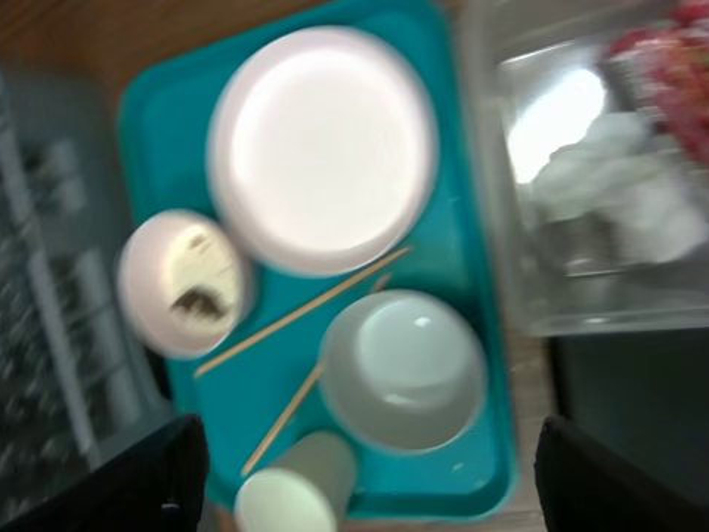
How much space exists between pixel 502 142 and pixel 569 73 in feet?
0.199

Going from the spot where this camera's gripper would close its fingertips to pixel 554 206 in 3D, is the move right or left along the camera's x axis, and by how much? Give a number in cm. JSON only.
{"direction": "right", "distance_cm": 13.1}

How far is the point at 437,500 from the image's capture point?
390 millimetres

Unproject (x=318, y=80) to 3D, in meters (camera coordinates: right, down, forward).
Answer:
(-0.028, -0.146, 0.377)

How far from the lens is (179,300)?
1.416 feet

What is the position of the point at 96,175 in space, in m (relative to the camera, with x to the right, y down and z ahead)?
(-0.230, -0.081, 0.433)

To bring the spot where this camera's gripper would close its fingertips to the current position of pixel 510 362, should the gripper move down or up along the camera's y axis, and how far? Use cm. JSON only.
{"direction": "down", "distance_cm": 3.9}

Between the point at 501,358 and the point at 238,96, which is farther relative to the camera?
the point at 238,96

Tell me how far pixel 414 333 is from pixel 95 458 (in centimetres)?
27.5

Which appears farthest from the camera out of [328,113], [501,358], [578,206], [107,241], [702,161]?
[107,241]

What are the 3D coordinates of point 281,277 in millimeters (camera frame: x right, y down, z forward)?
(-63, 10, 416)

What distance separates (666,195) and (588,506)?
255 millimetres

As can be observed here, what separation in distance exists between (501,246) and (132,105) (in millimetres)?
346

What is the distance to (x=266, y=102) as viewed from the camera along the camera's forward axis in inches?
15.40

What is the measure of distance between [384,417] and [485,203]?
0.182m

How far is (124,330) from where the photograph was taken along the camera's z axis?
0.432 meters

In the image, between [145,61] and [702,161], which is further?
[145,61]

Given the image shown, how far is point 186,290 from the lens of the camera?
1.410 feet

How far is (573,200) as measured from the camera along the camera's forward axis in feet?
1.011

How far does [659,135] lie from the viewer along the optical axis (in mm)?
274

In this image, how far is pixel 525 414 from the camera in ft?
1.181

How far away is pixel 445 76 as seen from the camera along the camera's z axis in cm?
33.9

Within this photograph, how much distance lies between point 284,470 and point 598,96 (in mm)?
335

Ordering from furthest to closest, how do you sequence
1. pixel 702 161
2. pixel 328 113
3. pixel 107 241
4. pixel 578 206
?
pixel 107 241, pixel 328 113, pixel 578 206, pixel 702 161

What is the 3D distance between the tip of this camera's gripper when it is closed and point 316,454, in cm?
30.6

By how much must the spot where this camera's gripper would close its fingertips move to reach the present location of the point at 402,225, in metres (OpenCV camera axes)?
(0.033, -0.064, 0.258)

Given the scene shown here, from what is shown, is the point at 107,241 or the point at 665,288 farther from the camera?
the point at 107,241
